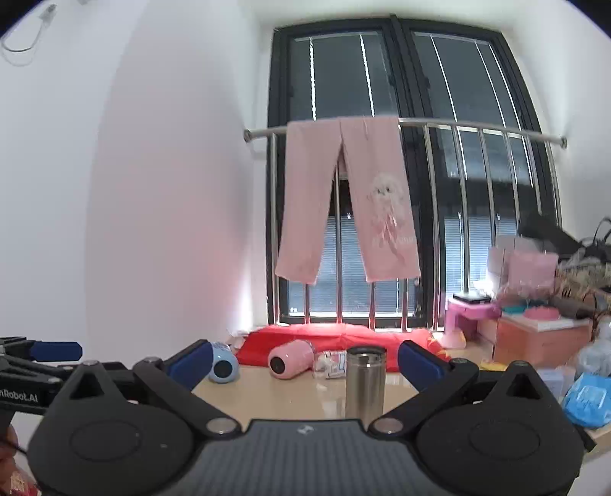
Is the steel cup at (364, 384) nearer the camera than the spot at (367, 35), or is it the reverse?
the steel cup at (364, 384)
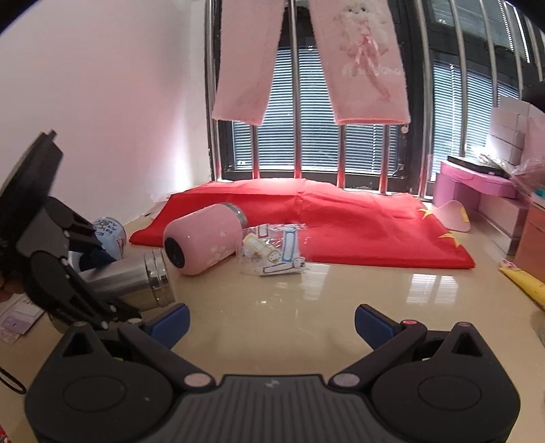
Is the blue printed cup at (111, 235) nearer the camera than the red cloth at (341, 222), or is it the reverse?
the blue printed cup
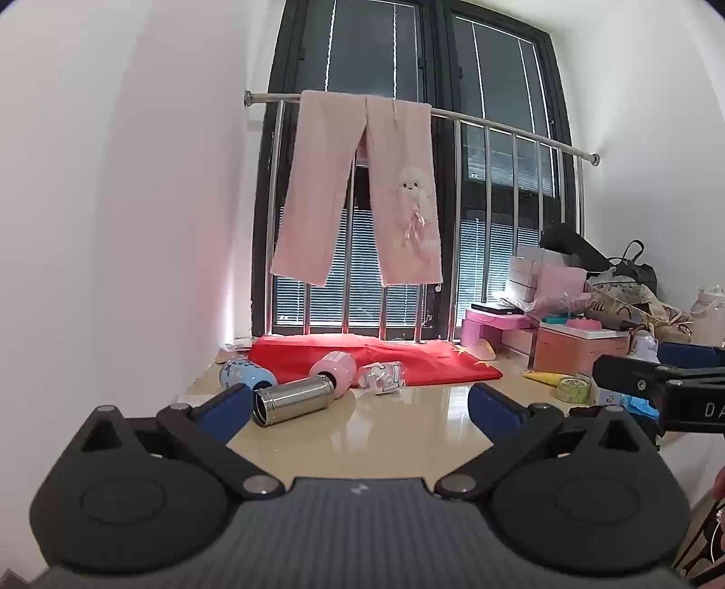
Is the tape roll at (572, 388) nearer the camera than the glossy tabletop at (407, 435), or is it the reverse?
the glossy tabletop
